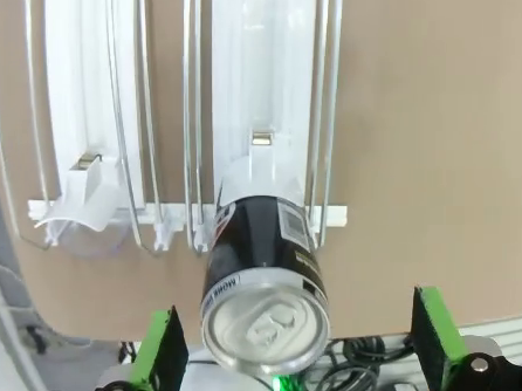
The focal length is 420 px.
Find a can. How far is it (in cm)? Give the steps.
Location: (262, 309)
Edge pixels: (205, 285), (323, 285)
Size in the image = 323 - 205 = 118 px
True size ≈ 5.0 cm
Depth = focal length × true size / size in the image = 420 × 5.0 / 118 = 17.8 cm
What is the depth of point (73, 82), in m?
0.257
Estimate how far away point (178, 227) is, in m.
0.304
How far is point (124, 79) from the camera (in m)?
0.259
